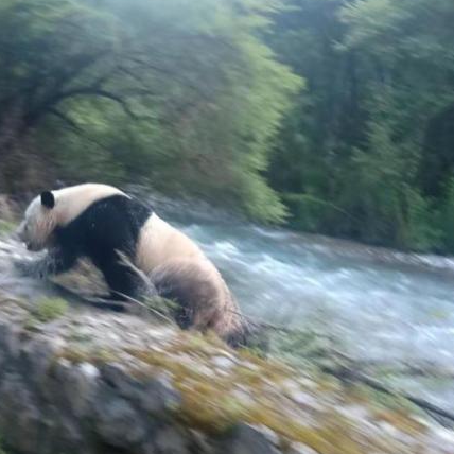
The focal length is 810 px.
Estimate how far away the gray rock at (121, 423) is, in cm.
384.2
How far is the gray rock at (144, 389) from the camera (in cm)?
377.3
